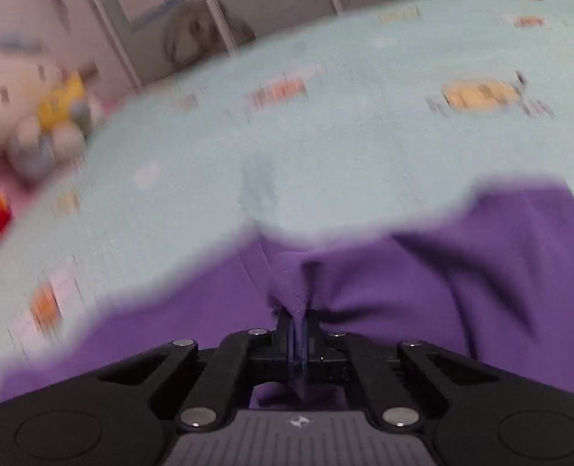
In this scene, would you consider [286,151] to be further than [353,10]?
No

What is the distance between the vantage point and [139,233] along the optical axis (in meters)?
0.376

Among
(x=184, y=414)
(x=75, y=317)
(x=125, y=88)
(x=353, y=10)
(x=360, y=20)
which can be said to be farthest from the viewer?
(x=125, y=88)

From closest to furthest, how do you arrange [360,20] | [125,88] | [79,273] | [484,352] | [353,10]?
1. [484,352]
2. [79,273]
3. [360,20]
4. [353,10]
5. [125,88]

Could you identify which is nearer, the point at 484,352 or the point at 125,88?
the point at 484,352

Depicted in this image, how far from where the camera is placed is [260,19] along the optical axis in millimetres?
1690

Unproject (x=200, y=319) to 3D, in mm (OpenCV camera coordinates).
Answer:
(-55, 55, 209)

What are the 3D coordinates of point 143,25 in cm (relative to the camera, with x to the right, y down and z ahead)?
(-90.7, -128.0, 170.4)

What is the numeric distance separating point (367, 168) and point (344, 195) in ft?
0.126

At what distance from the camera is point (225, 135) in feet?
1.600

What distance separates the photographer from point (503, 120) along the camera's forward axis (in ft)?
0.879

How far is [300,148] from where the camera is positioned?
0.366m

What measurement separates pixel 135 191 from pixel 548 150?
0.516 m

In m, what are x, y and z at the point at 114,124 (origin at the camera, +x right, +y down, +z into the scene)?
(-0.612, -0.383, 1.057)

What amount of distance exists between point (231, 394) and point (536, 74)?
46.0 centimetres

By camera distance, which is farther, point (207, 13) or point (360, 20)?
point (207, 13)

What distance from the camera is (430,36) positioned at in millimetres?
515

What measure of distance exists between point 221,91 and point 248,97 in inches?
6.33

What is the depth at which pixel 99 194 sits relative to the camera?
0.556 metres

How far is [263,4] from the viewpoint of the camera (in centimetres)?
162.8

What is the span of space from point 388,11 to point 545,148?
80.9cm

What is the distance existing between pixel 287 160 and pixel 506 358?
0.949ft

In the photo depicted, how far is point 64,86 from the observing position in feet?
3.023
